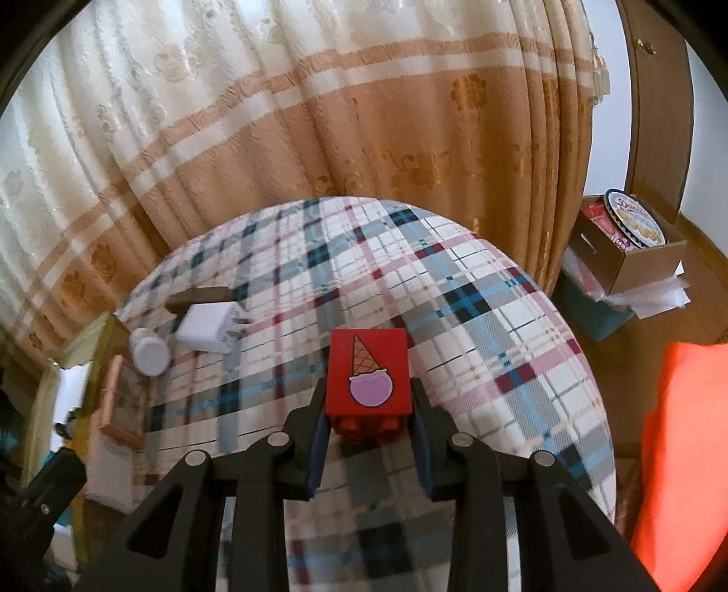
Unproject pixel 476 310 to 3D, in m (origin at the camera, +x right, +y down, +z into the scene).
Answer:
(0.062, -0.002, 0.151)

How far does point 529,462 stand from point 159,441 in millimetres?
231

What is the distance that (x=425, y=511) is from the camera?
0.307 feet

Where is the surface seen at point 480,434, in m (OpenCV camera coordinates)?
(0.050, 0.053, 0.108)

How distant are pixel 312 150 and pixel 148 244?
1.107 feet

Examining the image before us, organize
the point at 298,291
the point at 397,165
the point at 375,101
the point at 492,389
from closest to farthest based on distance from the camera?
the point at 492,389
the point at 298,291
the point at 375,101
the point at 397,165

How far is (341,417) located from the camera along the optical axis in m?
0.096

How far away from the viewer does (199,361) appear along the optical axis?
19.7cm

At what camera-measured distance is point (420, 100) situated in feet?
1.180

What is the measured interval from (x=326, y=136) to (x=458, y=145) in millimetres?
269

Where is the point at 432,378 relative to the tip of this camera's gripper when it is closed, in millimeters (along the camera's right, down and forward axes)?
(31, -4, 5)

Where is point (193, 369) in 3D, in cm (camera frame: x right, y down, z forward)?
(-14.2, 4.5, 19.4)

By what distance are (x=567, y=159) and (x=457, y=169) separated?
0.806ft

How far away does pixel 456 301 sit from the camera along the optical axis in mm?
160

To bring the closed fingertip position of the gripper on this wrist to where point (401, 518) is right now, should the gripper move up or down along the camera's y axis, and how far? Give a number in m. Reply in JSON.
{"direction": "down", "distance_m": 0.050}

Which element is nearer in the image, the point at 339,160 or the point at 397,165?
the point at 339,160

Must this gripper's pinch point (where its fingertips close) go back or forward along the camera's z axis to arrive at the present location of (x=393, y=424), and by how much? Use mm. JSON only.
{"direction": "back", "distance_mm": 33}

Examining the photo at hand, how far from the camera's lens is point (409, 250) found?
20.1cm

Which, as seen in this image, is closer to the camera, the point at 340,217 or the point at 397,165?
the point at 340,217

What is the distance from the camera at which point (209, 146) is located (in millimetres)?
303

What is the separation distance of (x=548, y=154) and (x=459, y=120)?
0.188 metres

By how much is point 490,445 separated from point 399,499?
46 millimetres

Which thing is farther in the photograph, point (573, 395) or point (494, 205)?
point (494, 205)

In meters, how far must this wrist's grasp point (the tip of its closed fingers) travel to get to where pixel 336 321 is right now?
0.065

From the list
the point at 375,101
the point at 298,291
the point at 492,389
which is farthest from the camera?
the point at 375,101

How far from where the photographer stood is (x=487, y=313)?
0.147 metres

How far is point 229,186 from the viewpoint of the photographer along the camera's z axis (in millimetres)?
353
